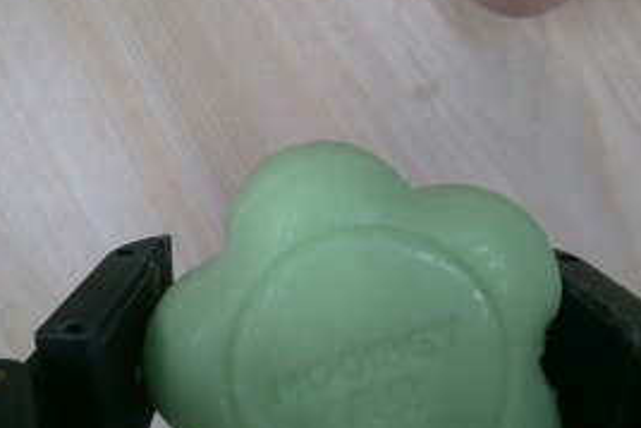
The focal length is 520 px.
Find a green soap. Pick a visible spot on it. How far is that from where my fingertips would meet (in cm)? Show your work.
Where the fingertips would meet: at (327, 261), depth ≈ 11.2 cm
Green soap: at (345, 343), depth ≈ 6.8 cm
Forward = object depth − fingertip depth = 6.8 − 11.2 = -4.4 cm
Right of the fingertips ≈ -0.1 cm
Down from the fingertips ≈ 0.8 cm
Distance = √(forward² + right² + down²) = √((-4.4)² + (-0.1)² + 0.8²) = 4.5 cm
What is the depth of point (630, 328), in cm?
6.5
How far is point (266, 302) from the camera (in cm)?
6.9
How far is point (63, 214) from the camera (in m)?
0.159
